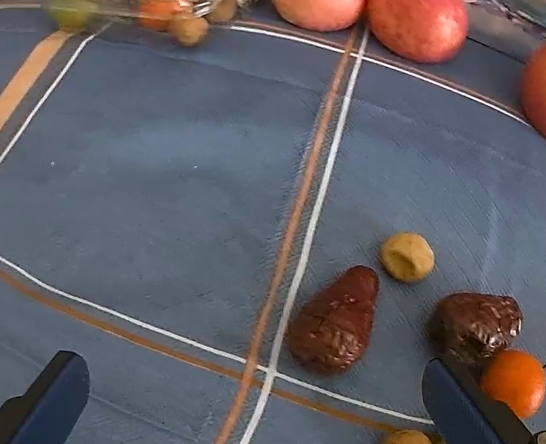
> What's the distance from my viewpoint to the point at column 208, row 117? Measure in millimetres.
It's about 227 mm away.
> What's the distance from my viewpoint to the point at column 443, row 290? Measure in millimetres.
It's about 190 mm away.
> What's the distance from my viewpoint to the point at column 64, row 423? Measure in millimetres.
It's about 80 mm away.
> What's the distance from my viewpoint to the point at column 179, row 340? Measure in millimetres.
It's about 171 mm away.
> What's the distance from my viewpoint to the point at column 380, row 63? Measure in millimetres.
It's about 259 mm away.
